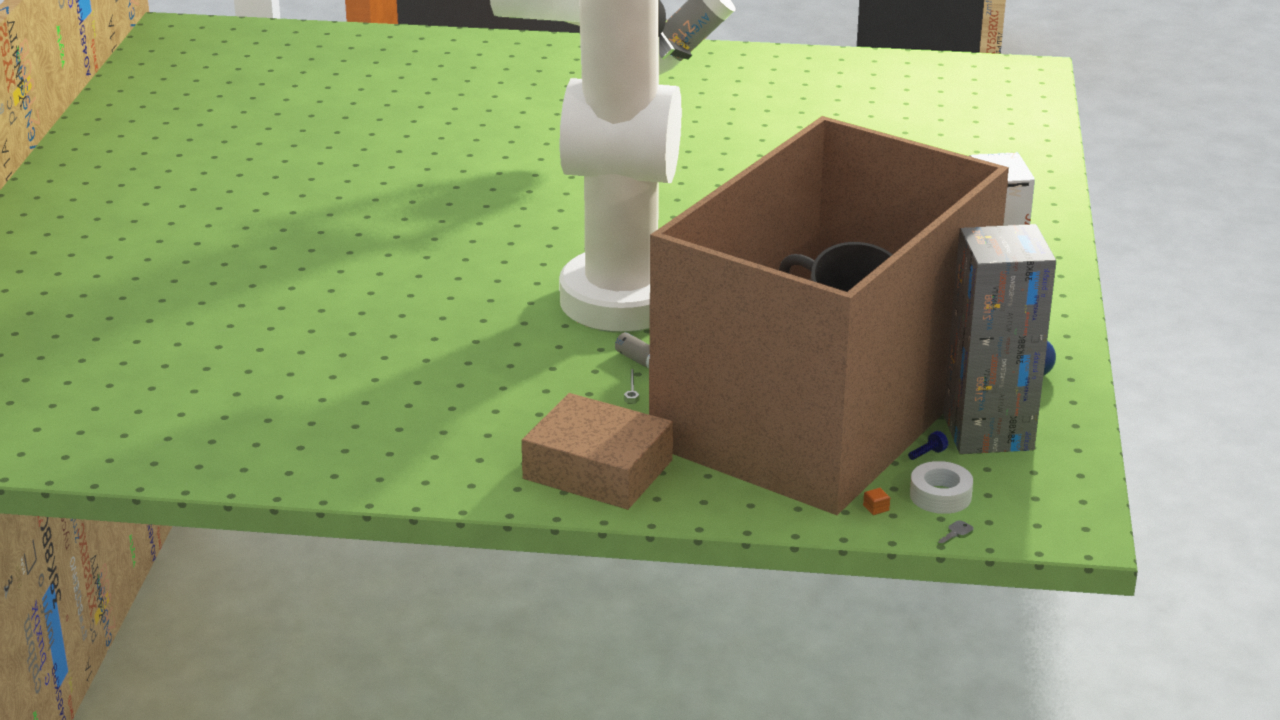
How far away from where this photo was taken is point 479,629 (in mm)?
2976

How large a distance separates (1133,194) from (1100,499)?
2259 millimetres

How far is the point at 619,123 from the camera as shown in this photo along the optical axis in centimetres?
210.4

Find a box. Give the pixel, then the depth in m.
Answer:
[597,450], 1.938 m

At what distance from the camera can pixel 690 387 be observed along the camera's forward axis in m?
1.963

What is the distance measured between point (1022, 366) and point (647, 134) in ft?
1.390

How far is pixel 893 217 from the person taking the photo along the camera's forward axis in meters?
2.120

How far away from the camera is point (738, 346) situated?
75.18 inches

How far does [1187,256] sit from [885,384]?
2117 millimetres

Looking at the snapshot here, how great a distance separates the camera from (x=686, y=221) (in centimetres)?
194.4

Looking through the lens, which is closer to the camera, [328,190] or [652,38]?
[652,38]

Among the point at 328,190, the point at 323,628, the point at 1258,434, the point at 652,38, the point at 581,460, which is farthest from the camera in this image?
the point at 1258,434

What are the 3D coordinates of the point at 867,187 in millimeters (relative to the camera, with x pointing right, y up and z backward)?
(221, 167, -2122)

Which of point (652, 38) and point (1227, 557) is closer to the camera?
point (652, 38)

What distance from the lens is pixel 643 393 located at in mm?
2102

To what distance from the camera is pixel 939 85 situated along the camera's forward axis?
8.944 feet

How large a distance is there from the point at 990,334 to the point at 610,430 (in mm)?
350

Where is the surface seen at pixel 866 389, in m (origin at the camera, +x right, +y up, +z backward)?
(0.197, -0.026, -1.901)
